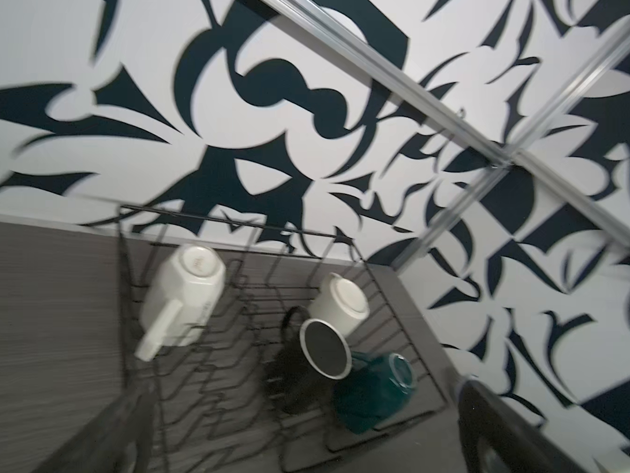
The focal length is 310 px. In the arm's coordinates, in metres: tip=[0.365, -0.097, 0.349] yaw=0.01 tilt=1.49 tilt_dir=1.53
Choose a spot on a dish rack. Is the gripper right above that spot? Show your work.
Dish rack: at (234, 452)
Spot straight below the gripper: below the picture
Offset right in the picture ≈ 0.101 m
Offset up in the picture ≈ 0.131 m
Picture right, in the arm's axes = (cos(yaw), sin(yaw)) = (cos(0.01), sin(0.01)) = (1.000, 0.010)
Picture up, in the arm's axes = (-sin(yaw), cos(yaw)) = (-0.010, 1.000)
Move = offset right * picture right + offset up * picture up = 0.101 * (1.000, 0.010) + 0.131 * (-0.010, 1.000) = (0.100, 0.132) m
Target = tip + move = (0.365, -0.097) + (0.100, 0.132) = (0.465, 0.035) m
Length of the move = sqrt(0.100^2 + 0.132^2) = 0.166 m
Lined up (within 0.02 m)? 0.166 >= 0.02, so no
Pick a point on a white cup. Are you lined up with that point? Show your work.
White cup: at (340, 304)
Spot straight below the gripper: below the picture
Offset right in the picture ≈ 0.212 m
Offset up in the picture ≈ 0.323 m
Picture right, in the arm's axes = (cos(yaw), sin(yaw)) = (cos(0.01), sin(0.01)) = (1.000, 0.010)
Picture up, in the arm's axes = (-sin(yaw), cos(yaw)) = (-0.010, 1.000)
Move = offset right * picture right + offset up * picture up = 0.212 * (1.000, 0.010) + 0.323 * (-0.010, 1.000) = (0.209, 0.325) m
Target = tip + move = (0.365, -0.097) + (0.209, 0.325) = (0.574, 0.228) m
Length of the move = sqrt(0.209^2 + 0.325^2) = 0.386 m
Lined up (within 0.02 m)? 0.386 >= 0.02, so no
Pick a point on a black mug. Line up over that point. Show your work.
Black mug: at (312, 363)
Spot straight below the gripper: below the picture
Offset right in the picture ≈ 0.139 m
Offset up in the picture ≈ 0.184 m
Picture right, in the arm's axes = (cos(yaw), sin(yaw)) = (cos(0.01), sin(0.01)) = (1.000, 0.010)
Picture up, in the arm's axes = (-sin(yaw), cos(yaw)) = (-0.010, 1.000)
Move = offset right * picture right + offset up * picture up = 0.139 * (1.000, 0.010) + 0.184 * (-0.010, 1.000) = (0.137, 0.185) m
Target = tip + move = (0.365, -0.097) + (0.137, 0.185) = (0.502, 0.088) m
Length of the move = sqrt(0.137^2 + 0.185^2) = 0.230 m
Lined up before moving (within 0.02 m)? 0.230 >= 0.02, so no
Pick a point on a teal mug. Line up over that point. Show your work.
Teal mug: at (377, 388)
Spot straight below the gripper: below the picture
Offset right in the picture ≈ 0.256 m
Offset up in the picture ≈ 0.197 m
Picture right, in the arm's axes = (cos(yaw), sin(yaw)) = (cos(0.01), sin(0.01)) = (1.000, 0.010)
Picture up, in the arm's axes = (-sin(yaw), cos(yaw)) = (-0.010, 1.000)
Move = offset right * picture right + offset up * picture up = 0.256 * (1.000, 0.010) + 0.197 * (-0.010, 1.000) = (0.254, 0.200) m
Target = tip + move = (0.365, -0.097) + (0.254, 0.200) = (0.619, 0.103) m
Length of the move = sqrt(0.254^2 + 0.200^2) = 0.323 m
Lined up before moving (within 0.02 m)? 0.323 >= 0.02, so no
